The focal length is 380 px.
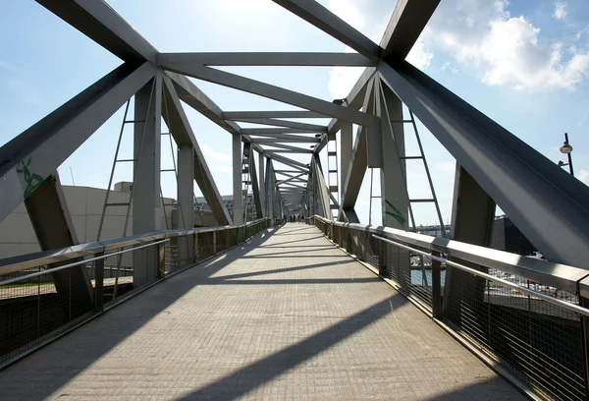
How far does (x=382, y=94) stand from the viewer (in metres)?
7.12

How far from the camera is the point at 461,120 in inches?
167

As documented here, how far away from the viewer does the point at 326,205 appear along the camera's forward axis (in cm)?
1789

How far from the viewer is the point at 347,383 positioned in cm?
222

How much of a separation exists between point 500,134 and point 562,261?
1.99 metres

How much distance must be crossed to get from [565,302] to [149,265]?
503 cm

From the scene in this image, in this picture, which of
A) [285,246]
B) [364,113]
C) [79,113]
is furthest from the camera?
[285,246]

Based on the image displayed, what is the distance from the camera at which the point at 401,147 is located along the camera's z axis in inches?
273

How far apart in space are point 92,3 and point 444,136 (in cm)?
469

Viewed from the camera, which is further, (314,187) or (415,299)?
(314,187)

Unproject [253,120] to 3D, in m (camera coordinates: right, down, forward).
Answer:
(-1.43, -2.80, 13.45)

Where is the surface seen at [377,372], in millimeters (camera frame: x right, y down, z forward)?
(511, 1056, 2365)

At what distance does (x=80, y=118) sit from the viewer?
4.73 metres

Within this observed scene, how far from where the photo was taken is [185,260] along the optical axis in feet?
23.8

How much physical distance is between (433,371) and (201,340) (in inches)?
66.5

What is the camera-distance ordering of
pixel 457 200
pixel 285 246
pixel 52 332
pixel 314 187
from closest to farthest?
pixel 52 332, pixel 457 200, pixel 285 246, pixel 314 187

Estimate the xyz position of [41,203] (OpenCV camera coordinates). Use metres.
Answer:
(-2.87, 0.04, 4.36)

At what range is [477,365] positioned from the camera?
95.0 inches

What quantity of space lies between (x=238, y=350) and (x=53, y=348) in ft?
4.61

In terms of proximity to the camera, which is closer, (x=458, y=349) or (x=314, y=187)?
(x=458, y=349)

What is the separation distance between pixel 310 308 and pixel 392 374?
167 centimetres

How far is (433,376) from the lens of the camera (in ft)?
7.47
